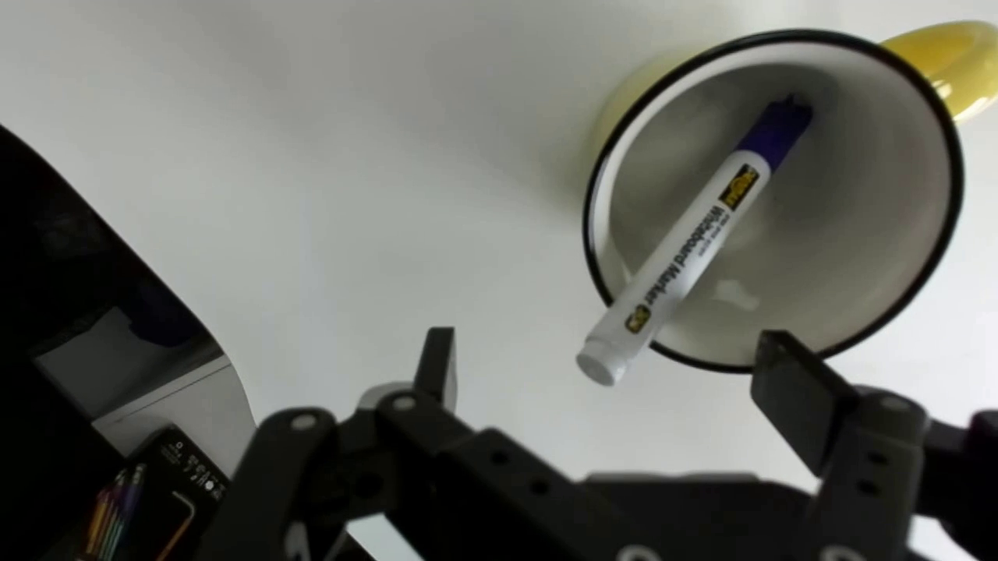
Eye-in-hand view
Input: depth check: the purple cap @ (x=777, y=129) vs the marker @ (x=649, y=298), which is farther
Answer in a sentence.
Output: Comparing the purple cap @ (x=777, y=129) with the marker @ (x=649, y=298), the object at greater depth is the purple cap.
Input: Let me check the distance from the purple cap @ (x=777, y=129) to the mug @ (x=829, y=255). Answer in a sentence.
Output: A string stretched from the purple cap @ (x=777, y=129) to the mug @ (x=829, y=255) would measure 0.047m.
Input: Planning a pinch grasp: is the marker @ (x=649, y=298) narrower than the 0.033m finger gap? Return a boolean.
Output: true
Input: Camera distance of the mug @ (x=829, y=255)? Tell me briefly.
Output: The photo places the mug @ (x=829, y=255) at a depth of 0.187m.
